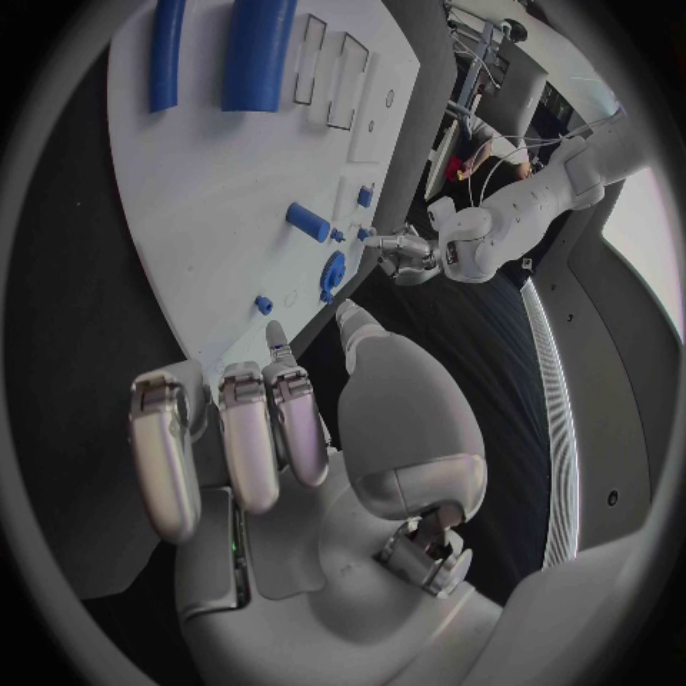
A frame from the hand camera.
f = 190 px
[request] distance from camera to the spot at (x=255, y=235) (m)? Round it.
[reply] around 0.13 m
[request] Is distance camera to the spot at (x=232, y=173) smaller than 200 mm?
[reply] yes
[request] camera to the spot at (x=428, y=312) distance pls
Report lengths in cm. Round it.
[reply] around 106 cm
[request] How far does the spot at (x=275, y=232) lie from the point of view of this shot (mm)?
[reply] around 150 mm
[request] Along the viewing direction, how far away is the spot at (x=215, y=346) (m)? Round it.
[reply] around 0.15 m
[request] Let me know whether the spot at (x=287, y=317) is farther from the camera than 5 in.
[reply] yes
